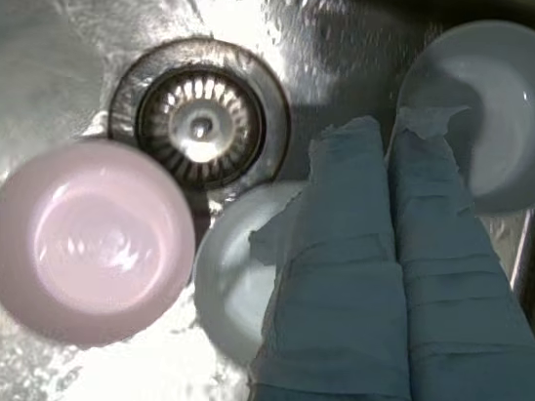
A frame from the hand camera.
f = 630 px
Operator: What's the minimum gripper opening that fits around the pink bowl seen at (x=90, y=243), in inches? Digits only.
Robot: 5.2
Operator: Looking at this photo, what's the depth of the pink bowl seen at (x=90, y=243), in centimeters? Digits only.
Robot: 40.5
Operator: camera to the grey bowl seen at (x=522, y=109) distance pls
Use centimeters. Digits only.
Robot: 42.9
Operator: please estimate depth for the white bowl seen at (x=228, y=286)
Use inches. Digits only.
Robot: 16.2
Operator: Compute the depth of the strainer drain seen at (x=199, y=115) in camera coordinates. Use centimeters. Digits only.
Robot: 42.2
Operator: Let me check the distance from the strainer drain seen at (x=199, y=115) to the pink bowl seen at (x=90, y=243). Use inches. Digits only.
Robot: 4.3
